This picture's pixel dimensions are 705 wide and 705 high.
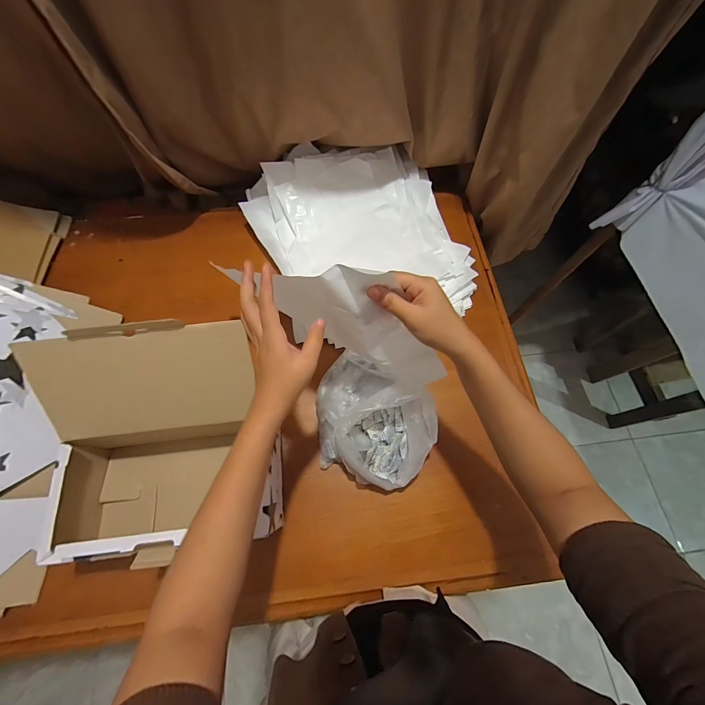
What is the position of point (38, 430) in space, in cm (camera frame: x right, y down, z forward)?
(-47.6, 11.9, 47.9)

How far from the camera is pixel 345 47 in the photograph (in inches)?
17.26

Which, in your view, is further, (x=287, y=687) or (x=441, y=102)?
(x=441, y=102)

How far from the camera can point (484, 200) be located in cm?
68.2

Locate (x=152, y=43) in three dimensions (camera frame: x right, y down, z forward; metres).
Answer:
(-0.290, -0.447, 0.457)

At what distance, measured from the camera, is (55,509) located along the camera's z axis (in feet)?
1.296

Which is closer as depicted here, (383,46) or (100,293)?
(383,46)

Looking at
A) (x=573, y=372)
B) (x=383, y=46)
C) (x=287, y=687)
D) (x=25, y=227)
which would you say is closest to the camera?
(x=287, y=687)

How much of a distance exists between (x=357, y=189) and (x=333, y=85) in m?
0.212

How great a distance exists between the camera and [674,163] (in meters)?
0.585

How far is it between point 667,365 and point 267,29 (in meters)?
1.381

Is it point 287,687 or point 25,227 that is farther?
point 25,227

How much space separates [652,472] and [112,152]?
1969 mm

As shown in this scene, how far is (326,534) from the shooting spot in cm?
48.3

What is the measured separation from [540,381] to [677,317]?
2.448 feet

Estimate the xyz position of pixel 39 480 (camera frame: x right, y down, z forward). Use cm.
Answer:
(-47.2, 19.3, 47.6)

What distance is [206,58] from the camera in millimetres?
482

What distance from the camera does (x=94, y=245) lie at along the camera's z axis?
2.205 feet

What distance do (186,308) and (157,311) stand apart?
0.051 metres

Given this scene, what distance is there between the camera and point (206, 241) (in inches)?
27.30

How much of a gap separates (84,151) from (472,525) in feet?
3.348

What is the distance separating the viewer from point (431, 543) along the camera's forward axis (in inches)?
18.44

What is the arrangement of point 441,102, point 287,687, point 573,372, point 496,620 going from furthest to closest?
point 573,372 → point 496,620 → point 441,102 → point 287,687
